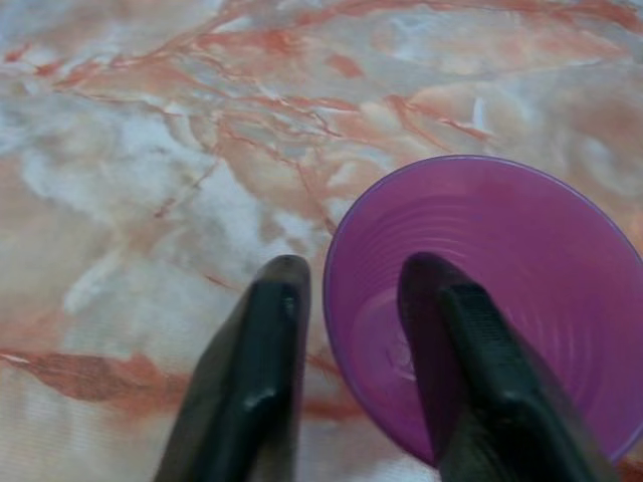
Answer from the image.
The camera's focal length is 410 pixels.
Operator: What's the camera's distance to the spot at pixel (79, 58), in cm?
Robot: About 24.2 centimeters from the camera.
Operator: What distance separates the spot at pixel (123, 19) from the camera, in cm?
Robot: Its depth is about 26.5 centimeters.
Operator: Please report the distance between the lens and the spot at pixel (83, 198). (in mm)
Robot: I'd estimate 190 millimeters.
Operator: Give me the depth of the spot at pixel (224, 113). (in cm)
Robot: I'd say 22.7 centimeters.
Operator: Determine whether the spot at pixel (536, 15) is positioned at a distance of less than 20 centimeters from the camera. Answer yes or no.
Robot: no
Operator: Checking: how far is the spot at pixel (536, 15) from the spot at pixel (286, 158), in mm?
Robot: The distance is about 252 millimeters.
